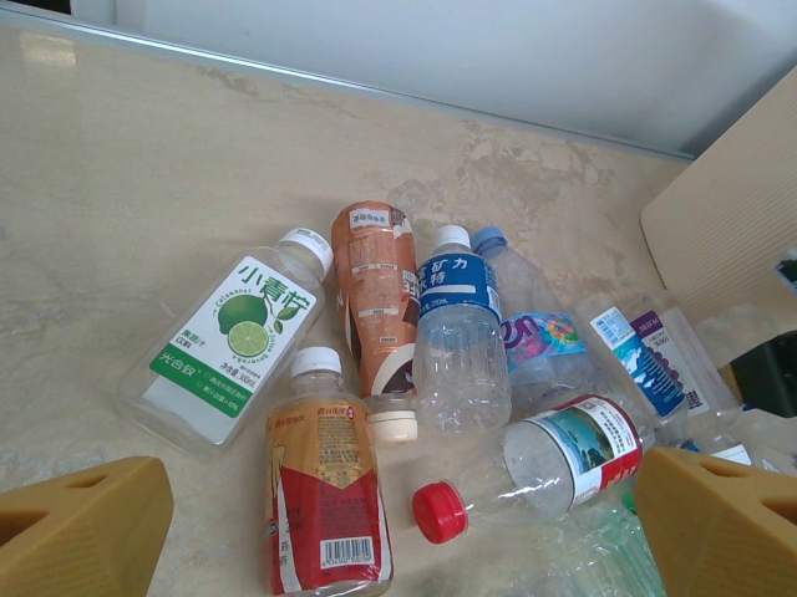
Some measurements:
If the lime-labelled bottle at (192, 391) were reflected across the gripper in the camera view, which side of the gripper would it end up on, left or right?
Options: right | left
right
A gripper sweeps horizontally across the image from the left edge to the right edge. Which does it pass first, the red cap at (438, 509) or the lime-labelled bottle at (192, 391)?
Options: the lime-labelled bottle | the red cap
the lime-labelled bottle
